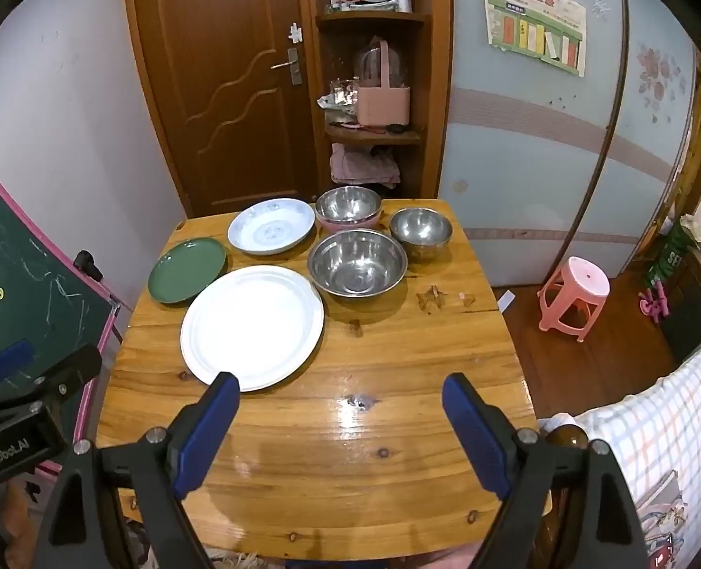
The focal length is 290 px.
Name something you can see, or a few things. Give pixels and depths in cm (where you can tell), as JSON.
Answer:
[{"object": "large white plate", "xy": [252, 326], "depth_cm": 42.4}, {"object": "pink stool", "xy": [575, 292], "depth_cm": 96.0}, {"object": "white patterned deep plate", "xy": [271, 225], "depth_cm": 58.4}, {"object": "green plate", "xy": [187, 269], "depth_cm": 50.9}, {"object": "checked cloth", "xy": [649, 420]}, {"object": "pink bowl", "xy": [350, 209], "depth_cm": 55.3}]

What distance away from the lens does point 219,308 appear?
44.0cm

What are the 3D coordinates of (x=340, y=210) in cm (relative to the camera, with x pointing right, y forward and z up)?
(-1.9, 55.3, 14.5)

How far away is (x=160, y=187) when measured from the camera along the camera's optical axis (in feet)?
4.20

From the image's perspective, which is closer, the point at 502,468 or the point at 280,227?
the point at 502,468

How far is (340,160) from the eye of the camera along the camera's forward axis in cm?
118.9

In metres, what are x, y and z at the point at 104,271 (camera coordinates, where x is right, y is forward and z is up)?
(-1.004, 0.871, 0.066)

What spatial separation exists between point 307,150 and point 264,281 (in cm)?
118.1

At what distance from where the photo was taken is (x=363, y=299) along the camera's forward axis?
1.491 ft

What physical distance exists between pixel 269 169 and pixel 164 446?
162.0 centimetres

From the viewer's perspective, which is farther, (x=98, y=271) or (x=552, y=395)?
(x=552, y=395)

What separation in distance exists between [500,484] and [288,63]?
1497mm

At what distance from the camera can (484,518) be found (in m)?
0.23

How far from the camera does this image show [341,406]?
1.118 ft

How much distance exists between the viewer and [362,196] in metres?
0.55

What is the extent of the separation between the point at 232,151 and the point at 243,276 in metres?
1.22

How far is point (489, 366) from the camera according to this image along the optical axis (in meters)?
0.36

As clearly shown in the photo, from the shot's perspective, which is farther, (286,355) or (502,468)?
(286,355)
